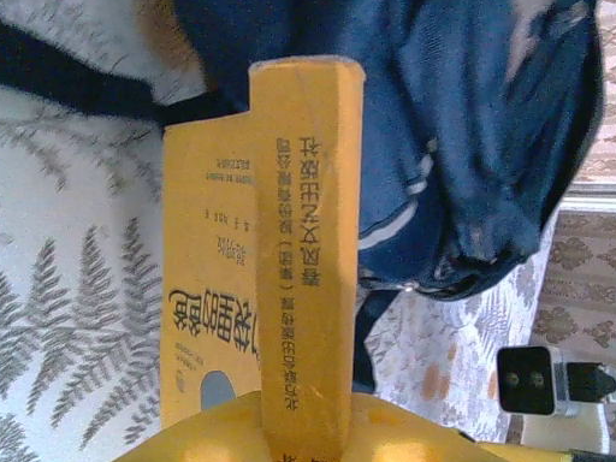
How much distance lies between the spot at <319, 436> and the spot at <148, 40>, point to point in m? approximately 0.194 m
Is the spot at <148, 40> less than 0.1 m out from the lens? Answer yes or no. no
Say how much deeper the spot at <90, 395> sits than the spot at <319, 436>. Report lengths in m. approximately 0.128 m
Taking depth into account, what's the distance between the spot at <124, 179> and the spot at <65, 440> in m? approximately 0.114 m
